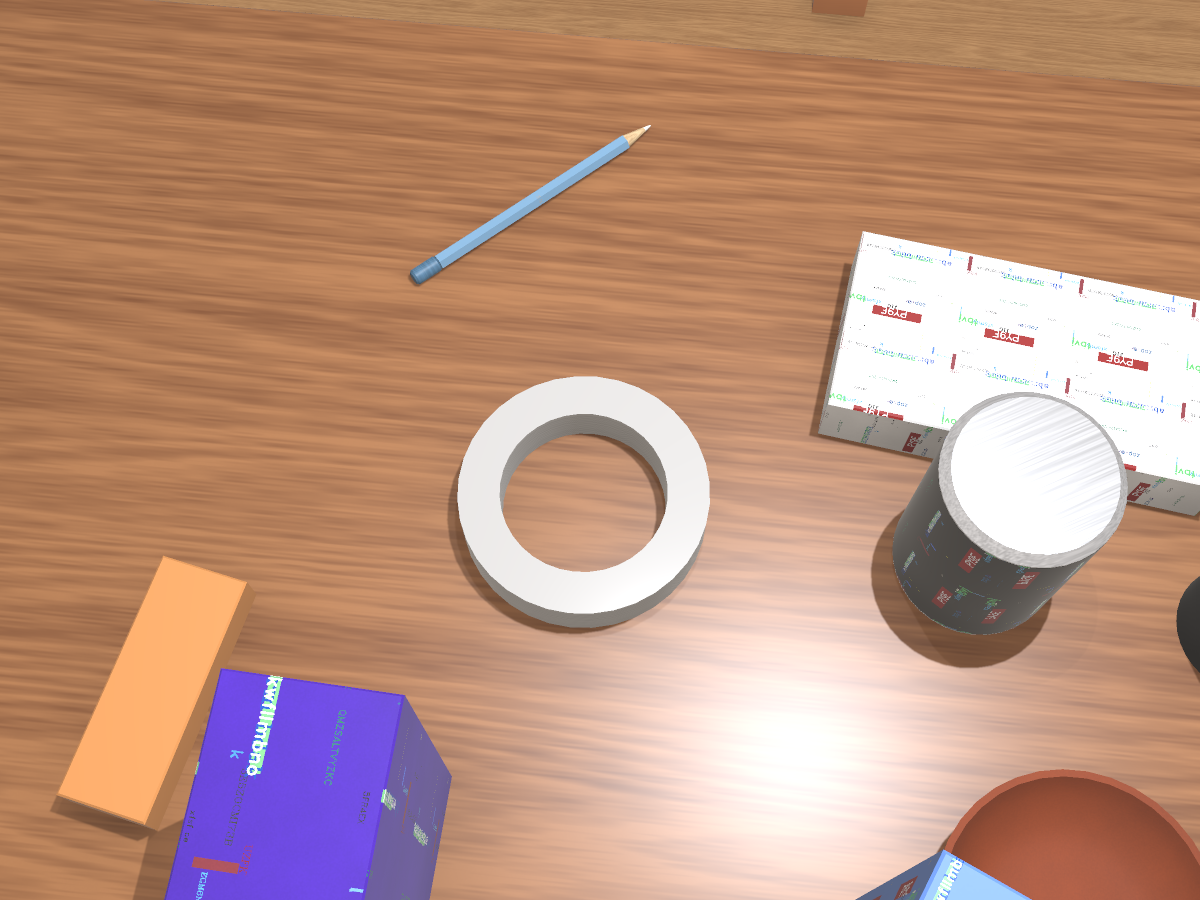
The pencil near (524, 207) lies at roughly 29.4 inches from the camera.
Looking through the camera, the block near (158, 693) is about 25.3 inches away.
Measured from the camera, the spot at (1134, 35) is 75.2 inches away.
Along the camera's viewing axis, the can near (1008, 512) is 22.7 inches out.
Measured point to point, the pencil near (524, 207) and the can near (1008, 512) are 11.7 inches apart.
